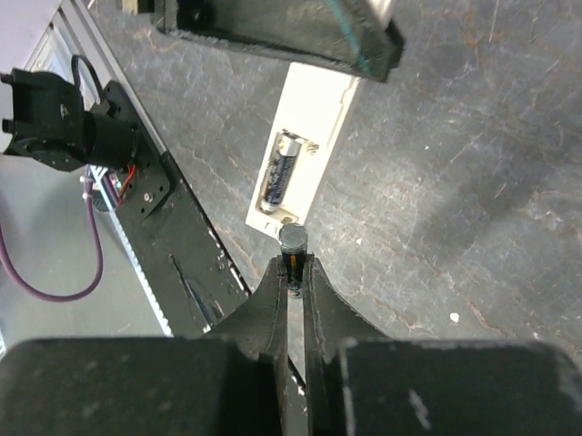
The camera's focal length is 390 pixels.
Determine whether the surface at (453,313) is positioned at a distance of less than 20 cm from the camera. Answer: no
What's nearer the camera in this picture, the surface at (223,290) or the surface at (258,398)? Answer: surface at (258,398)
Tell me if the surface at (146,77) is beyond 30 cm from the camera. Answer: yes
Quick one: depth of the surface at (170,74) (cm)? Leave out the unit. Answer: 48.6
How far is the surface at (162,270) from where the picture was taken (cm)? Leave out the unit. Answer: 46.7
